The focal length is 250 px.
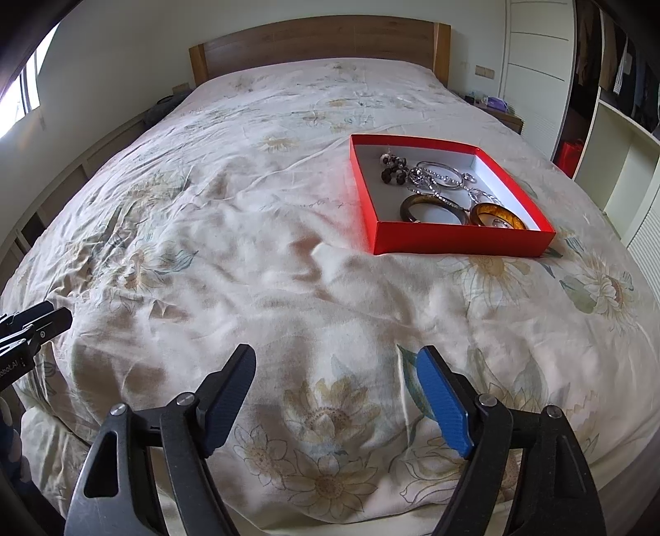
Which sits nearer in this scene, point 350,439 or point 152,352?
point 350,439

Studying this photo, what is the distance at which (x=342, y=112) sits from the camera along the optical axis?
51.2 centimetres

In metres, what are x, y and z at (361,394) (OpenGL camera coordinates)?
(0.014, -0.066, -0.136)

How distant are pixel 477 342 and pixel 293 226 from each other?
0.623 feet

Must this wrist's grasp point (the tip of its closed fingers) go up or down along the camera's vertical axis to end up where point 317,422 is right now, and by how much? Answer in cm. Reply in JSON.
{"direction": "down", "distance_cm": 4.2}

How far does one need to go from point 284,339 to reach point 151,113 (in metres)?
2.154

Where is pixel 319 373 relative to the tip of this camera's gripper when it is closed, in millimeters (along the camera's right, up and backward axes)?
(-11, -18, -15)

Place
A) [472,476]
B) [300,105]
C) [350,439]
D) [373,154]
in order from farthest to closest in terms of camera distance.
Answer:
[300,105] > [373,154] > [350,439] > [472,476]

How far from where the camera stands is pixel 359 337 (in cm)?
15.5

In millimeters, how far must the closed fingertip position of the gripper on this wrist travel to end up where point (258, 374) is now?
52

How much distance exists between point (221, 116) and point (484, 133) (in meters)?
0.742

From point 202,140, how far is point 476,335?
629 millimetres

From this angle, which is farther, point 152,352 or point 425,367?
point 152,352

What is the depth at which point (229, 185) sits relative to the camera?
0.326 meters

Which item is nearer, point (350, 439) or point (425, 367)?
point (425, 367)

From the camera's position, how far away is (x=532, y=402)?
0.412 ft

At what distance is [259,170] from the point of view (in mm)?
344

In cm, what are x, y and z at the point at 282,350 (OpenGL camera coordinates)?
(-3.4, -4.4, -15.3)

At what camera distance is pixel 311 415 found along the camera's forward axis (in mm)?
129

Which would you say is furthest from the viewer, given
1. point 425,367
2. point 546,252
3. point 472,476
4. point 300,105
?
point 300,105

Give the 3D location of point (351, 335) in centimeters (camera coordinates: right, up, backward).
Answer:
(1.0, -3.4, -15.8)

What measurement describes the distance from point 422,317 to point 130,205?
18.18 inches

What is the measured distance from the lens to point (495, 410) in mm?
62

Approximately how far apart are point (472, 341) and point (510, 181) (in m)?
0.235

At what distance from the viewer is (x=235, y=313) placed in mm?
180

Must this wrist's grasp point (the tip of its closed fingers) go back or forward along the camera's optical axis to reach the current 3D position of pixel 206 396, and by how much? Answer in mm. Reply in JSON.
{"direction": "back", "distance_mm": 59}

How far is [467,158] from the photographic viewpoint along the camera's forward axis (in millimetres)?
324
